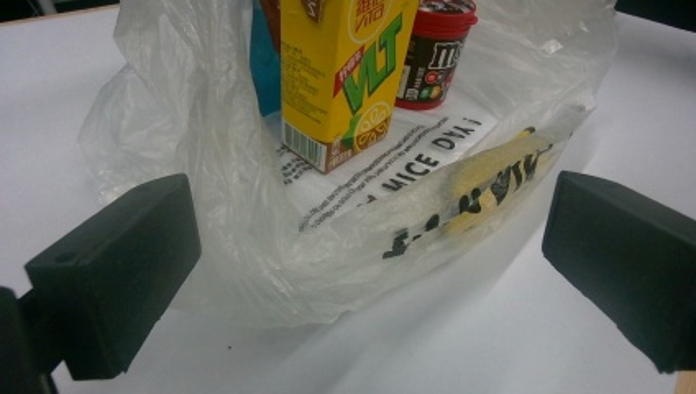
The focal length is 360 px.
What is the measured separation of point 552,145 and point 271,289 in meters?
0.17

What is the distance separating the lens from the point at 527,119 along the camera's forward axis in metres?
0.25

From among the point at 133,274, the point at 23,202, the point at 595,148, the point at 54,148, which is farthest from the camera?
the point at 595,148

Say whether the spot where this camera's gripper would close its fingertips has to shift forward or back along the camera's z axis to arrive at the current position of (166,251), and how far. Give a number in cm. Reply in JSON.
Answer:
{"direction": "back", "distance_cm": 3.5}

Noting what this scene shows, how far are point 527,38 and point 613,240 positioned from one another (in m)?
0.27

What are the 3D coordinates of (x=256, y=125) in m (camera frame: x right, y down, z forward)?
(-0.042, -0.033, 0.164)

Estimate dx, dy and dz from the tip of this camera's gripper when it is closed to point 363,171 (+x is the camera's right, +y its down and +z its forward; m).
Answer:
(0.005, -0.012, 0.118)

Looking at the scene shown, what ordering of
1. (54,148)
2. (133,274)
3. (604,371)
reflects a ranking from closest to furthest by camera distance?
(133,274) < (604,371) < (54,148)

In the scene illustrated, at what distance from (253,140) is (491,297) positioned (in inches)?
5.38

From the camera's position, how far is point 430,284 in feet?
0.58

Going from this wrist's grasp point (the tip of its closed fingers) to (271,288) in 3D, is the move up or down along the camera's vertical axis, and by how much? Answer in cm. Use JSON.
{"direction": "down", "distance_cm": 3.6}

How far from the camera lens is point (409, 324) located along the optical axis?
16.0cm

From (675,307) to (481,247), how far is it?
5.36 inches

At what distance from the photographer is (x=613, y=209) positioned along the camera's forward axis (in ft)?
0.23

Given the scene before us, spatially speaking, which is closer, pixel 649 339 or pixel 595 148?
pixel 649 339

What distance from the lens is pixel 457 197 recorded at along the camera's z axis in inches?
6.47

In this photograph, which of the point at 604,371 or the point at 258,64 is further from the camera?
the point at 258,64

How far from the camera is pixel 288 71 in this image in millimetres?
194

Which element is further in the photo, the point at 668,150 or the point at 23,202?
the point at 668,150

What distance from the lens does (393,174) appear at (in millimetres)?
227

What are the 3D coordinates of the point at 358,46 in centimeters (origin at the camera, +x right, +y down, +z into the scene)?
(0.5, -7.6, 17.9)

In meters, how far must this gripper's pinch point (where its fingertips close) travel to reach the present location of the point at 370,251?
0.04

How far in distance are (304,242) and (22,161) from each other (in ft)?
0.60

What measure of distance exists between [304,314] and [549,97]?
0.810ft

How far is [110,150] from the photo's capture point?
196 mm

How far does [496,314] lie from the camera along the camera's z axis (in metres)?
0.17

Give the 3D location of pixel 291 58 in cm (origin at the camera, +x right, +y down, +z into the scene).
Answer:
(-3.0, -7.3, 18.7)
